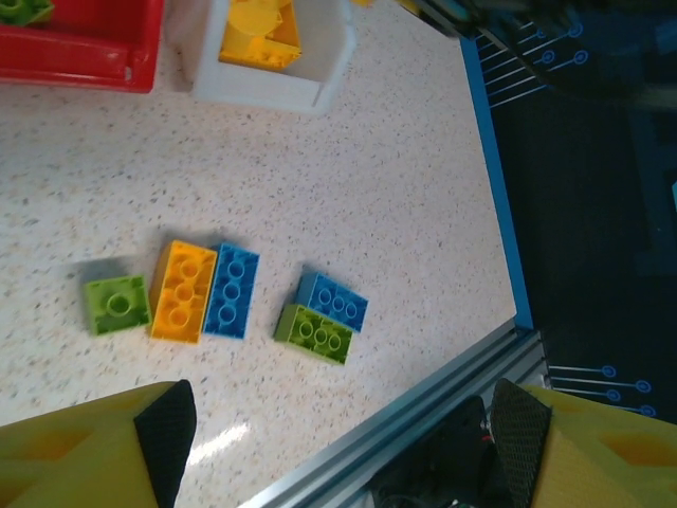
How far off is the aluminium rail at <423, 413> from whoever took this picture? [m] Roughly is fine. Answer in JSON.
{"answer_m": 0.45}

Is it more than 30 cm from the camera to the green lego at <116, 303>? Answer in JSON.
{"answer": false}

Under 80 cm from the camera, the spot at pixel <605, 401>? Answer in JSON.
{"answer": true}

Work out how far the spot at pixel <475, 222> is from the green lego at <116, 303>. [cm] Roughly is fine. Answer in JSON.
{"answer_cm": 46}

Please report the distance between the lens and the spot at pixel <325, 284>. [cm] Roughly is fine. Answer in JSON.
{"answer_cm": 36}

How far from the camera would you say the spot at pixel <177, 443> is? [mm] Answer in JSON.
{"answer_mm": 84}

